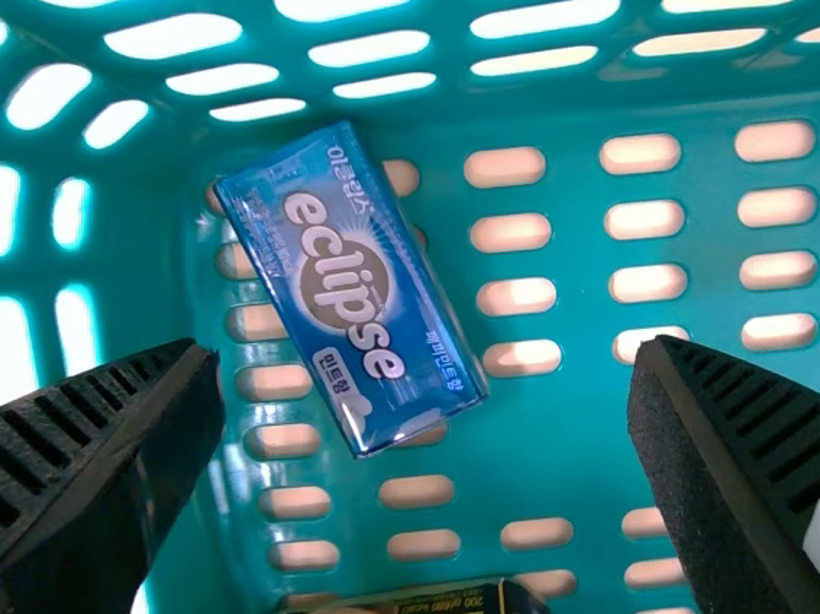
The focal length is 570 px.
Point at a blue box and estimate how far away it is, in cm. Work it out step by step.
Location: (333, 251)
Edges: (281, 151), (426, 428)
Size in pixels = sqrt((426 - 281)**2 + (428 - 151)**2) = 313 px
Actual size ~ 7.7 cm
Depth = focal length * actual size / size in pixels = 570 * 7.7 / 313 = 14.0 cm
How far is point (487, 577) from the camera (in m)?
0.171
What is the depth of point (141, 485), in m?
0.083
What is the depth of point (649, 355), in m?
0.108
